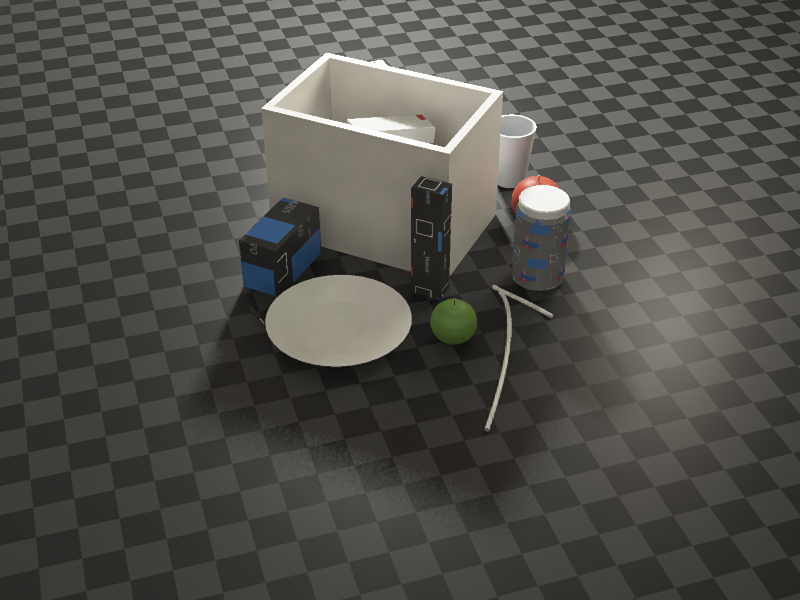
Estimate the distance between the camera and the box at [280, 246].
=> Its depth is about 5.6 feet.
From the viewpoint of this shot, is the plate at [338, 320] under 10 feet away?
=> Yes
Measure how far the cup at [515, 149] and the box at [280, 246] are from each other.
=> I'd say 1.5 feet.
What's the camera depth reading for the cup at [515, 149]?
=> 6.3 feet or so.
Pixel [481, 571] and pixel [544, 182]: which is further from the camera?
=> I think pixel [544, 182].
Need depth of pixel [286, 236] from the camera.
=> Roughly 5.6 feet.
